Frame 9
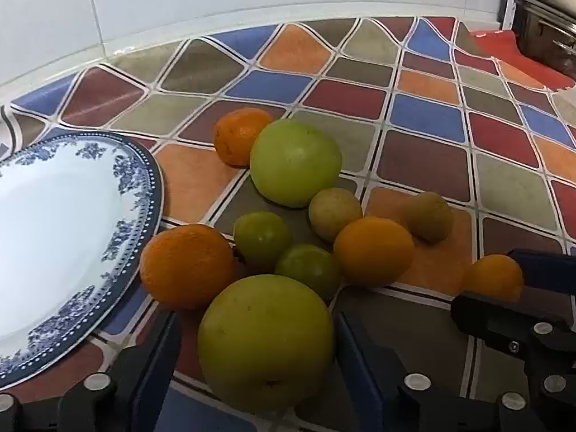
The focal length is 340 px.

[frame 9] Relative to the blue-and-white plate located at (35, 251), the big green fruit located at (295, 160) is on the right in the image.
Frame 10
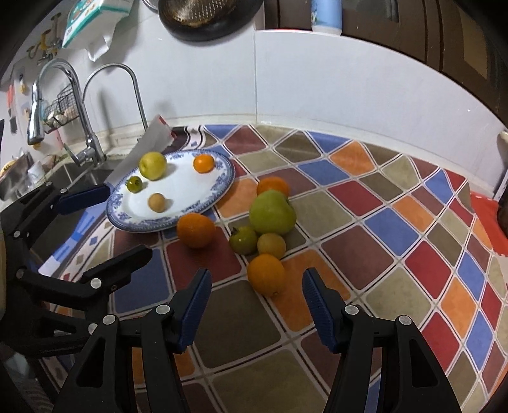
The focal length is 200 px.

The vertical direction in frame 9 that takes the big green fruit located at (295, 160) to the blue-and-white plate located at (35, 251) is down.
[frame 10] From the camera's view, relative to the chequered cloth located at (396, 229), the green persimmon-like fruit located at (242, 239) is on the left.
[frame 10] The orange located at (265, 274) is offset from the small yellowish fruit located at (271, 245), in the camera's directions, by 0.2 inches left, 0.8 inches down and 0.9 inches back.
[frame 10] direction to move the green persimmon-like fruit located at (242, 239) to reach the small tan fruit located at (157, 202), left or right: left
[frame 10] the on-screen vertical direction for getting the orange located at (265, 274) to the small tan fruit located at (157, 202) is up
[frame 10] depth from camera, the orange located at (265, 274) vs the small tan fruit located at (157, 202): closer
